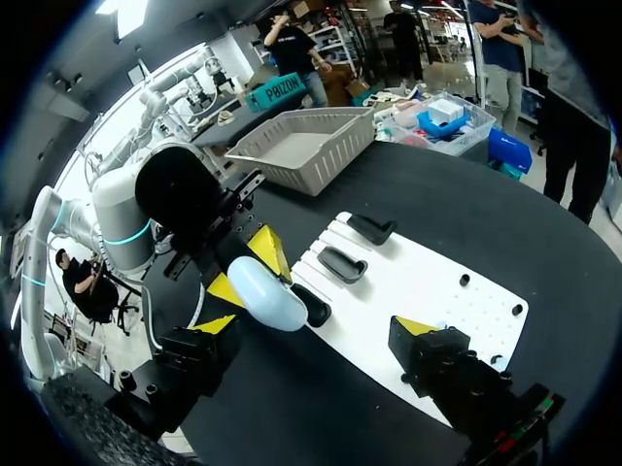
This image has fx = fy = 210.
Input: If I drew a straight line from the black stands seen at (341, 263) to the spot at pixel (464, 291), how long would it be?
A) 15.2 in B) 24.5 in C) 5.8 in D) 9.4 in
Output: C)
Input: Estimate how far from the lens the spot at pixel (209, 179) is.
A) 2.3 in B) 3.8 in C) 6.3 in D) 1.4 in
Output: C)
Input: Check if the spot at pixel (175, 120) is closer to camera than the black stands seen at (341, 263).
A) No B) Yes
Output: A)
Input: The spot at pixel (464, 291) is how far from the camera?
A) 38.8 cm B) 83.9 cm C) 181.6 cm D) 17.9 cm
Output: D)
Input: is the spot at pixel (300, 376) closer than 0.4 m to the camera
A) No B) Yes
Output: B)
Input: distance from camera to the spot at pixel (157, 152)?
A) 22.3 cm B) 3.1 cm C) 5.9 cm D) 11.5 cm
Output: D)
